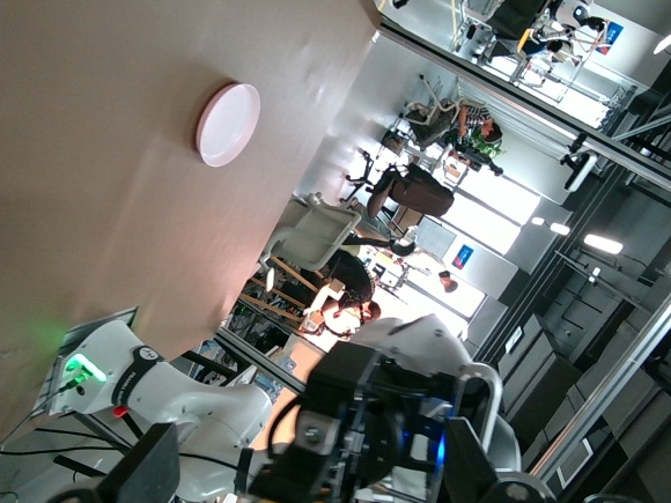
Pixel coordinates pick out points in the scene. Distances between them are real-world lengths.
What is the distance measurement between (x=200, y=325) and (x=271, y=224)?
1.291 ft

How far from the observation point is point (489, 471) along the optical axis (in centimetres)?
11.4

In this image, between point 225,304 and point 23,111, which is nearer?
point 23,111

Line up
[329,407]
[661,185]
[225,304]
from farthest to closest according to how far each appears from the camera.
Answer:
1. [225,304]
2. [661,185]
3. [329,407]

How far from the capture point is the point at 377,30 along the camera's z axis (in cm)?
134.5

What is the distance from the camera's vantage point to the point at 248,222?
1302mm

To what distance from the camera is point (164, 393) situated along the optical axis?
862mm

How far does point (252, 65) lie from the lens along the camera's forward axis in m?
0.892

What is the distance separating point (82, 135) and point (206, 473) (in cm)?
58.2

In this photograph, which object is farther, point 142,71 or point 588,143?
point 588,143

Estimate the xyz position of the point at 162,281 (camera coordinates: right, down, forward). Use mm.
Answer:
(-404, 71, 1052)

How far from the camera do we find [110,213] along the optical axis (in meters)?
0.768

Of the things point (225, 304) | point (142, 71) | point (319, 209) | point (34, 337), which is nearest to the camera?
point (142, 71)

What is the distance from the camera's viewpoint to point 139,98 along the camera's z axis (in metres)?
0.683

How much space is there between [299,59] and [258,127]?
0.599 feet

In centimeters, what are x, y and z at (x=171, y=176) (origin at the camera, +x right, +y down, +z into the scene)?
(-31.2, -14.3, 86.1)

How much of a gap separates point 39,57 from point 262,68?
47.8 centimetres

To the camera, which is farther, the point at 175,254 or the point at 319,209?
the point at 319,209

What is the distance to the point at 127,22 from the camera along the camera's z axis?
593mm

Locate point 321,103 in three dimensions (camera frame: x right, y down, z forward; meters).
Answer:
(-0.041, -0.422, 1.286)

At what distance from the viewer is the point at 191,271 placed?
3.791 ft

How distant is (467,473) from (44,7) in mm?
607

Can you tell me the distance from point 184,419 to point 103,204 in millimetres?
432
